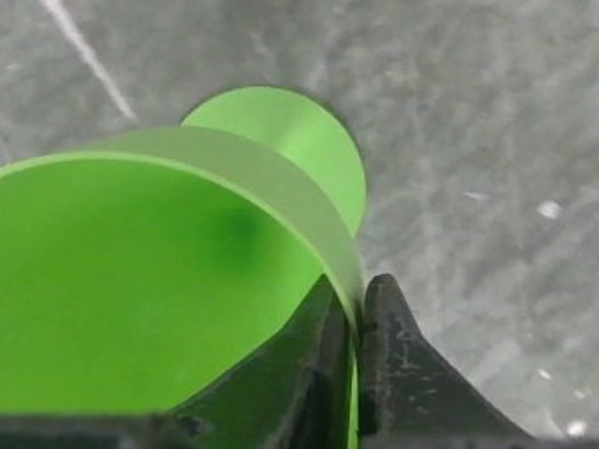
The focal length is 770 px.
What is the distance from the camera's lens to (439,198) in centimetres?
28.7

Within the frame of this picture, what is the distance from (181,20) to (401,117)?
86 millimetres

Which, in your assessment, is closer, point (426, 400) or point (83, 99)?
point (426, 400)

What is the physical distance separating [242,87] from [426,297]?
10.7 cm

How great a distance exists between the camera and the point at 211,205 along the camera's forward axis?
18.9 cm

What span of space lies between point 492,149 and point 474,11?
0.052 metres

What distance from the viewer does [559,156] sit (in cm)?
28.2

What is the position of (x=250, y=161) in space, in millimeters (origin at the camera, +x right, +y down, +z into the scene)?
(-8, -11, 137)

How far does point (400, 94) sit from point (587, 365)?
13.5 centimetres

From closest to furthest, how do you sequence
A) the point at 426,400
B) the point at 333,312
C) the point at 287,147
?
the point at 426,400, the point at 333,312, the point at 287,147

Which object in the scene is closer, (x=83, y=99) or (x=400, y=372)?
(x=400, y=372)

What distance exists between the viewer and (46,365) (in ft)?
0.539

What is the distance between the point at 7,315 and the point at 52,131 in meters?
0.142

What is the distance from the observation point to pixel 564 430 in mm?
310

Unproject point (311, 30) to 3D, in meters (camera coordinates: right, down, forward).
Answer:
(0.005, -0.070, 0.274)

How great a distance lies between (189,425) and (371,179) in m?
0.215

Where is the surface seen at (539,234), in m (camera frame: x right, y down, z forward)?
(0.094, 0.004, 0.290)

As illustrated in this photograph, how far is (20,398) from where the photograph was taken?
0.158m

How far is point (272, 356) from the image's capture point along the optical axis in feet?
0.323

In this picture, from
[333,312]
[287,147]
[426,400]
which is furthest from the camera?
[287,147]

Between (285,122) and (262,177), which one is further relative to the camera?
(285,122)

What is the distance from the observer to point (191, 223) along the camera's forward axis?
18.6 cm

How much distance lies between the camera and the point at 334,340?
0.104 meters
